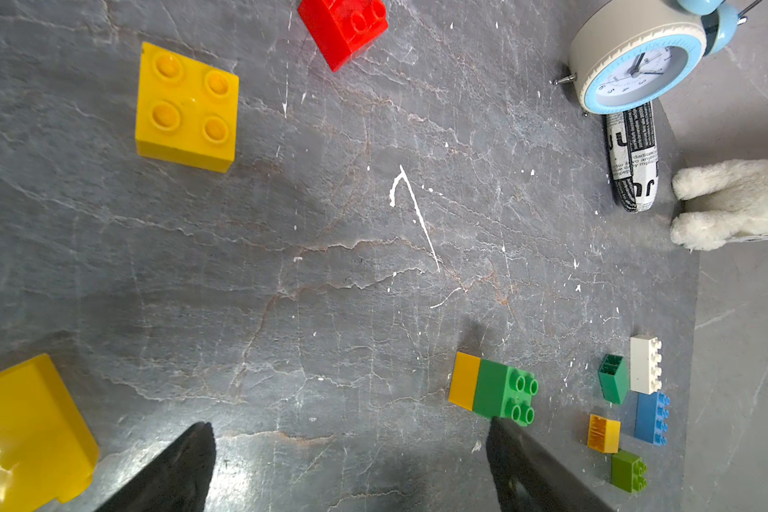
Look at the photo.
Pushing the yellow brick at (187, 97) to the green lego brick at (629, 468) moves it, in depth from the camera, farther
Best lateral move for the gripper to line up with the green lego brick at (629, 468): right.
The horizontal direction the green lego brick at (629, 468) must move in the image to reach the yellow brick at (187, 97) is left.
